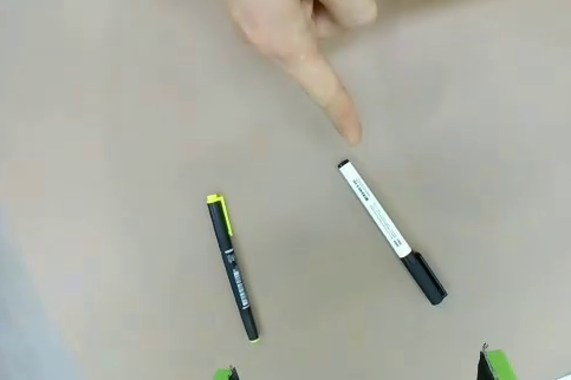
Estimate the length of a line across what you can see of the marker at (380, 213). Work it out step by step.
True size: about 13.7 cm
Opposite edges: (343, 160), (441, 301)
Size in the image = sqrt((441 - 343)^2 + (301 - 160)^2) = 172 px
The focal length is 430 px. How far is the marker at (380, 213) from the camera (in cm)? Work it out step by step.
Depth = focal length * true size / size in the image = 430 * 13.7 / 172 = 34.2 cm
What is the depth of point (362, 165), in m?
0.32
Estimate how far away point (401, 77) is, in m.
0.30
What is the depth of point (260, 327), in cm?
37.0
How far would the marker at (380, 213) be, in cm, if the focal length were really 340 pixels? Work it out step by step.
Depth = focal length * true size / size in the image = 340 * 13.7 / 172 = 27.1 cm
